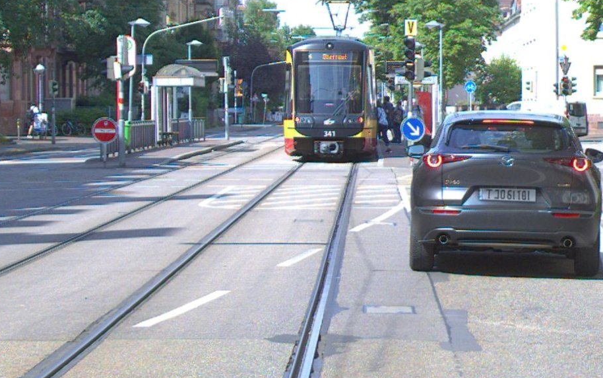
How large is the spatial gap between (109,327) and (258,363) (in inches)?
98.1

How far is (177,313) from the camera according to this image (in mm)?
17093

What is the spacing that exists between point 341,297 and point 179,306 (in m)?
1.79

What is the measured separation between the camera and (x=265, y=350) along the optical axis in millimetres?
14435

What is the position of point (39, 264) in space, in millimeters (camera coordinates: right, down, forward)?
(-2598, 736, 22591)

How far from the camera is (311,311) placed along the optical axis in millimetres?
17162

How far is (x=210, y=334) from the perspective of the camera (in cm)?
1534

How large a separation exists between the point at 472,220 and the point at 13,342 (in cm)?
643

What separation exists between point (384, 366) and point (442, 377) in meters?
0.73

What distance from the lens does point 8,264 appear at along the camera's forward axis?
73.5 ft

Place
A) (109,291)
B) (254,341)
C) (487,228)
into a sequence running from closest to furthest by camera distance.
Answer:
(254,341) → (109,291) → (487,228)

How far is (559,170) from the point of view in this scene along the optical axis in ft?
66.8

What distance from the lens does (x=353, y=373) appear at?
13.4 meters

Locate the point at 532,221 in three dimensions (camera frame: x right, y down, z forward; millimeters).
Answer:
(2077, 285, 20334)

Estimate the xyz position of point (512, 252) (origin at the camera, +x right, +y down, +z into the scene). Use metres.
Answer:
(2.02, 0.61, 21.66)

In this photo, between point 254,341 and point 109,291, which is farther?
point 109,291

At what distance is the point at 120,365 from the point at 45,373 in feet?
1.80

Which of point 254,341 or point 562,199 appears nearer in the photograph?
point 254,341

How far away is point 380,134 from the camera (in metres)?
62.4

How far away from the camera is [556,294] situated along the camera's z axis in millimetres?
19331

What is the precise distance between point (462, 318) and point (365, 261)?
6.04 metres

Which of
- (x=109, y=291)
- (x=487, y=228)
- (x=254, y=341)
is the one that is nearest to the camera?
(x=254, y=341)
